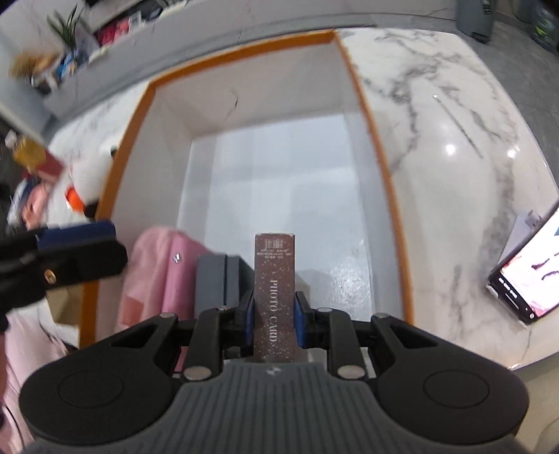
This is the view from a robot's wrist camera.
Based on this photo, what's the distance between the pink pouch seen at <157, 275> and the spot at <71, 97>?
Around 245.3cm.
Say which is nearer to the lens: the grey case seen at <218, 279> or the spot at <353, 252>.
The grey case seen at <218, 279>, it seems.
Tell me the distance from the camera to the pink pouch seen at <157, 275>.
It's 17.6cm away.
Please report the distance between the lens and the spot at <209, 357>.
Roughly 6.3cm.
What's the depth of the spot at <71, 97> in this frame?
Approximately 148.0cm.
How far into the scene is the spot at <222, 14>, counting from the camera?
I'd estimate 108.9cm.
Is the spot at <166, 33> nearer the camera than the spot at <232, 95> is? (yes/no)
no
Looking at this photo, what's the depth of the spot at <170, 174>?
It's 27.9cm away.
